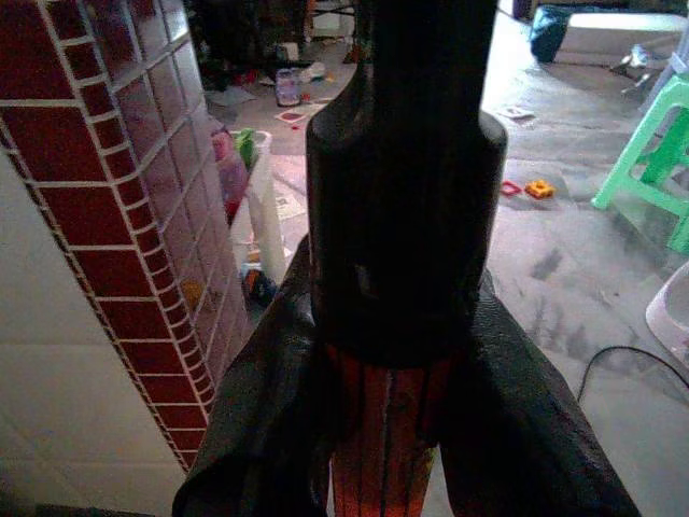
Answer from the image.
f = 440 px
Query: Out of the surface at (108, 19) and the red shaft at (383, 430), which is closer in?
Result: The red shaft at (383, 430)
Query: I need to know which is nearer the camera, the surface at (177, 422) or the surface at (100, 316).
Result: The surface at (100, 316)
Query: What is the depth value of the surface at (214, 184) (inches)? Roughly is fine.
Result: Approx. 18 in
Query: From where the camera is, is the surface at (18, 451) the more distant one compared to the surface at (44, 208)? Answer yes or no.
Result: Yes
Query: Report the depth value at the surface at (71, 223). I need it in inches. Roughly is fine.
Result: Approx. 11 in
